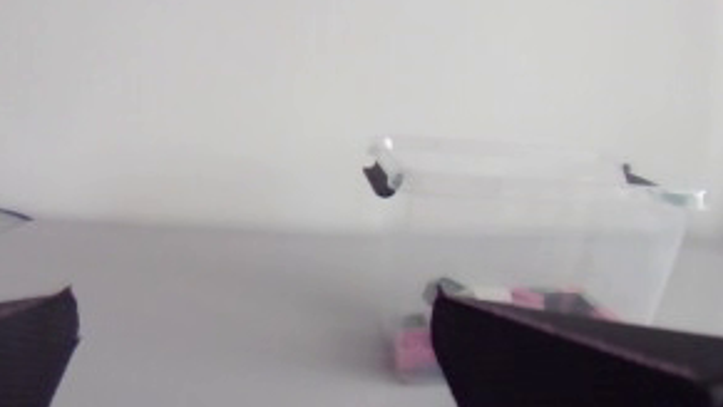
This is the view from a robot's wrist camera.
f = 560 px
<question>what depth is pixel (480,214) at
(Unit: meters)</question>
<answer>Around 0.396 m</answer>
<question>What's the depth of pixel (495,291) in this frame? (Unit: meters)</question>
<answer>Around 0.425 m</answer>
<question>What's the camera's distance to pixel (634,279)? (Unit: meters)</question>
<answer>Around 0.439 m</answer>
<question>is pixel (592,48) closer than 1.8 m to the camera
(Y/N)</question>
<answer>Y</answer>
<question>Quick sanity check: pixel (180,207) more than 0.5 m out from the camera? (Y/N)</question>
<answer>Y</answer>
